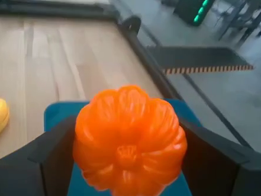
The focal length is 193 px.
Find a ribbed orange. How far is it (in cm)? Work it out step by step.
Pixel: (129, 140)
Edges: (77, 116), (180, 171)
Apparent span = √((180 - 77)² + (171 - 116)²) = 117 px
Actual span ≈ 5.2 cm
Distance from the camera = focal length · actual span / apparent span = 193 · 5.2 / 117 = 8.6 cm
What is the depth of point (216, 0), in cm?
292.3
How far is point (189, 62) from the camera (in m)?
2.119
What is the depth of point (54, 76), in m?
0.345
